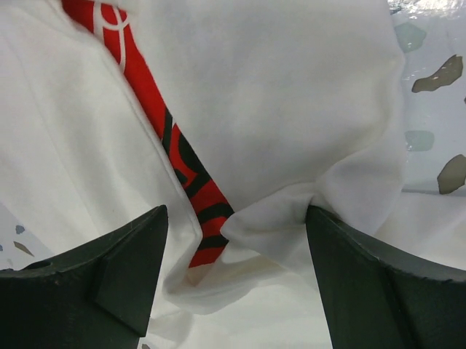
- left/right distance from the fingertips to the white cloth at pixel (280, 90)
A. left: 2 cm
B. right: 2 cm
- B
- How far in the gripper's pointing direction does the white cloth at pixel (280, 90) lie beyond the fingertips?
A. 1 cm
B. 2 cm
C. 3 cm
- C
